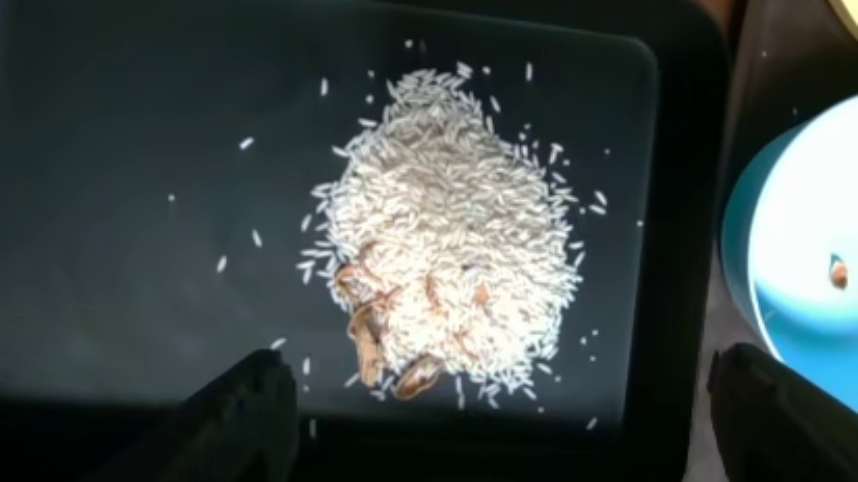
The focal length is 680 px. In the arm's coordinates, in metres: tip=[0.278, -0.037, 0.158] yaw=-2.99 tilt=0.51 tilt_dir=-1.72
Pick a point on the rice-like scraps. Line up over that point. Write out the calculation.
Rice-like scraps: at (449, 239)
Where the gripper would land: (423, 246)
Error right in the image ≈ 0.010 m
Error up in the image ≈ 0.001 m
Image right, in the arm's axes = (cos(yaw), sin(yaw)) = (cos(-2.99), sin(-2.99)) = (-0.989, -0.151)
Image up, in the arm's axes = (-sin(yaw), cos(yaw)) = (0.151, -0.989)
Move = error right · image right + error up · image up = 0.010 · (-0.989, -0.151) + 0.001 · (0.151, -0.989) = (-0.010, -0.002) m
Target = tip + move = (0.278, -0.037) + (-0.010, -0.002) = (0.268, -0.039) m
Length of the move = √((-0.010)² + (-0.002)²) = 0.010 m
Already lined up (within 0.02 m)? 0.010 < 0.02, so yes
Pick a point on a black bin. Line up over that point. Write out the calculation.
Black bin: at (98, 146)
Where the gripper would land: (423, 246)
Error right in the image ≈ -0.116 m
Error up in the image ≈ 0.035 m
Image right, in the arm's axes = (cos(yaw), sin(yaw)) = (cos(-2.99), sin(-2.99)) = (-0.989, -0.151)
Image up, in the arm's axes = (-sin(yaw), cos(yaw)) = (0.151, -0.989)
Move = error right · image right + error up · image up = -0.116 · (-0.989, -0.151) + 0.035 · (0.151, -0.989) = (0.120, -0.017) m
Target = tip + move = (0.278, -0.037) + (0.120, -0.017) = (0.398, -0.054) m
Length of the move = √(0.120² + (-0.017)²) = 0.121 m
Already lined up (within 0.02 m)? 0.121 ≥ 0.02, so no
